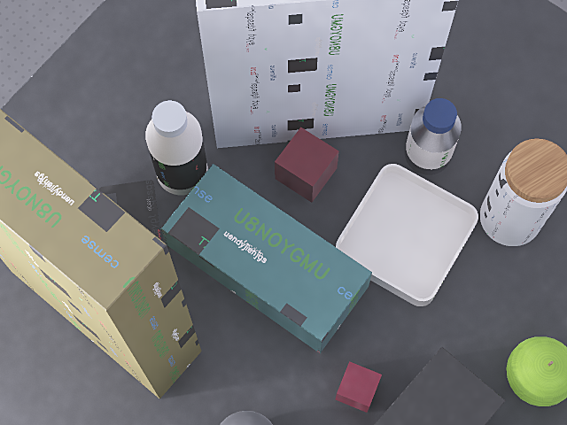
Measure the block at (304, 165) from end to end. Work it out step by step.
Real size ≈ 5.6 cm
Edge pixels: (290, 187), (322, 140)
Apparent size = √((322 - 290)² + (187 - 140)²) = 57 px
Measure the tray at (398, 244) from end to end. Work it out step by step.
Real size ≈ 11.4 cm
Edge pixels: (377, 283), (434, 184)
Apparent size = √((434 - 377)² + (283 - 184)²) = 114 px
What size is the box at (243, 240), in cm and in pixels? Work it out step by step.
Real size ≈ 18.5 cm
Edge pixels: (184, 198), (347, 314)
Apparent size = √((347 - 184)² + (314 - 198)²) = 200 px
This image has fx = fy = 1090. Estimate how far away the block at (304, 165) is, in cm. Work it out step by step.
Distance = focal length × real size / apparent size = 1090 × 5.6 / 57 = 107.1 cm
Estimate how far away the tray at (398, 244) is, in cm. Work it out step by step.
Distance = focal length × real size / apparent size = 1090 × 11.4 / 114 = 109.0 cm
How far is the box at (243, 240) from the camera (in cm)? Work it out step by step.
Distance = focal length × real size / apparent size = 1090 × 18.5 / 200 = 100.8 cm
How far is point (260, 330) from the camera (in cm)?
102.6
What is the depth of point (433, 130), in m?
1.001
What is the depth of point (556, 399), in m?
0.963
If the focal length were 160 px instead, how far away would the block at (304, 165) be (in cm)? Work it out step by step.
Distance = focal length × real size / apparent size = 160 × 5.6 / 57 = 15.7 cm
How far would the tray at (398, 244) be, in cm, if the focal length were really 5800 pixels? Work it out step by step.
Distance = focal length × real size / apparent size = 5800 × 11.4 / 114 = 580.0 cm
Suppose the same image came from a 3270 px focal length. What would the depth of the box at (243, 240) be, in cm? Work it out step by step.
Distance = focal length × real size / apparent size = 3270 × 18.5 / 200 = 302.5 cm
